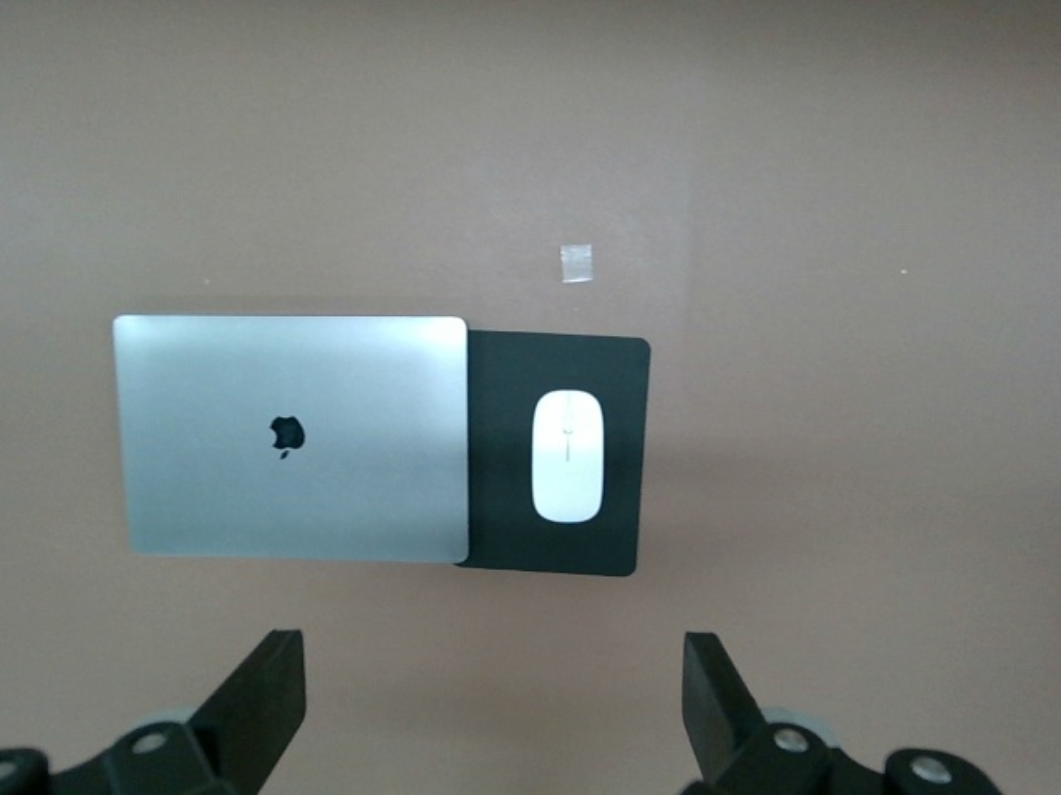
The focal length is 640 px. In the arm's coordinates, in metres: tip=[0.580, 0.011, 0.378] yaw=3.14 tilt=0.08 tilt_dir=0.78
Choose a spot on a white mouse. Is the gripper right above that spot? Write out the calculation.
White mouse: pixel (569, 418)
Spot straight below the gripper: (549, 413)
Error right in the picture: about 0.016 m
Error up in the picture: about -0.005 m
Picture right, in the arm's axes = (cos(yaw), sin(yaw)) = (cos(3.14), sin(3.14)) = (-1.000, 0.002)
Picture up, in the arm's axes = (-sin(yaw), cos(yaw)) = (-0.002, -1.000)
Move = error right * picture right + error up * picture up = 0.016 * (-1.000, 0.002) + (-0.005) * (-0.002, -1.000) = (-0.016, 0.005) m
Target = tip + move = (0.580, 0.011) + (-0.016, 0.005) = (0.564, 0.016) m
Distance to move = sqrt((-0.016)^2 + 0.005^2) = 0.017 m
Lined up (within 0.02 m)? 0.017 < 0.02, so yes
